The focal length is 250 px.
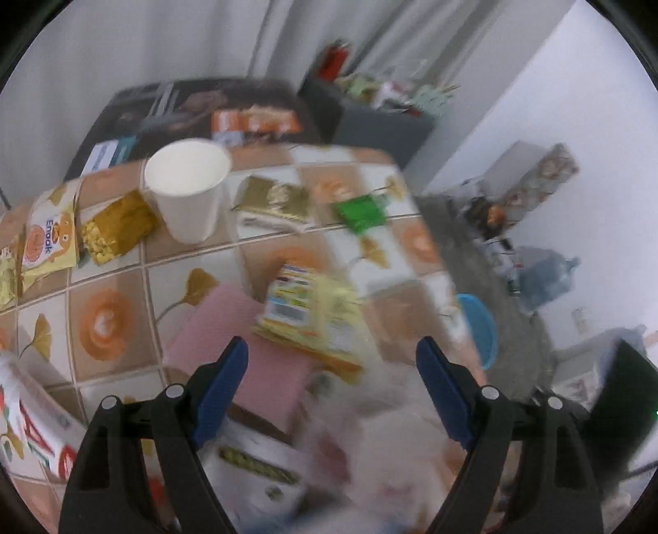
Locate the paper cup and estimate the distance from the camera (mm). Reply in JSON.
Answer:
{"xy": [189, 185], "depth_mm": 167}

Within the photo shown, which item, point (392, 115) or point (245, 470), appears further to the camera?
point (392, 115)

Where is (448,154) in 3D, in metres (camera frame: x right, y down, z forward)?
(0.598, -0.616, 1.066)

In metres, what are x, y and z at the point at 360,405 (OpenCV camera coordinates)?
(0.028, 0.117, 0.210)

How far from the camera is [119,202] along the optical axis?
0.191m

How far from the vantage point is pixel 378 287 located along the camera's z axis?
0.921 ft

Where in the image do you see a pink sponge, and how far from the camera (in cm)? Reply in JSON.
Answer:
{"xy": [271, 378], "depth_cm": 17.2}

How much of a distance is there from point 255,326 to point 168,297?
9.7cm

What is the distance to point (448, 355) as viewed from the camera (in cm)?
27.0

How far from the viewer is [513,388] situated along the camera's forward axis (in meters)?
0.926

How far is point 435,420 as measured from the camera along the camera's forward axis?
0.220 metres

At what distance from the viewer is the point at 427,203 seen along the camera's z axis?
129.5 cm

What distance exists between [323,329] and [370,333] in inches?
3.13

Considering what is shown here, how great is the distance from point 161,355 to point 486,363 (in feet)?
2.649

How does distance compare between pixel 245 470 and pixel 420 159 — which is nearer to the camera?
pixel 245 470

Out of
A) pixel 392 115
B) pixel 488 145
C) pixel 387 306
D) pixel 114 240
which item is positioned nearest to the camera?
pixel 114 240

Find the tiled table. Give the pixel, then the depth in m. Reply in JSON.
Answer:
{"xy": [123, 284], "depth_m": 0.179}

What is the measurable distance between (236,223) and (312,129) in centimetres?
36.4

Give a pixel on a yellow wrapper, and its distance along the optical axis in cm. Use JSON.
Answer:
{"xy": [313, 316], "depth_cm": 18.9}

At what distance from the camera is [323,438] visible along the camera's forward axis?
18.4cm

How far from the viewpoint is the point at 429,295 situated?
30.4cm
